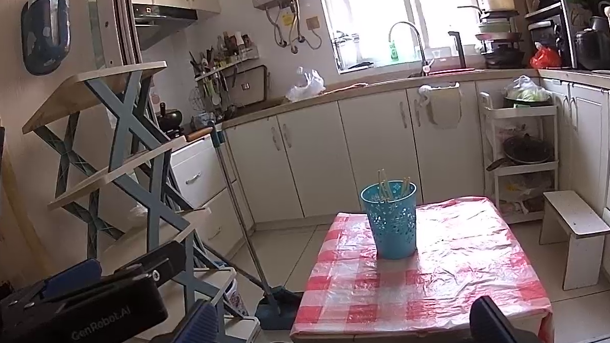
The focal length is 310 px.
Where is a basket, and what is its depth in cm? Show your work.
Location: (393, 221)
Opposite edges: (368, 221), (416, 221)
Apparent size = 416 − 368 = 48 px
Actual size ≈ 10.8 cm
Distance from the camera = focal length × actual size ÷ apparent size = 310 × 10.8 ÷ 48 = 69.8 cm
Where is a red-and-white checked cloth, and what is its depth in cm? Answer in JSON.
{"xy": [469, 254], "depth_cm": 66.8}
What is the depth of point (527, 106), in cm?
115.4
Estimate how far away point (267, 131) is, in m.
1.730
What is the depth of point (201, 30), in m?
1.955
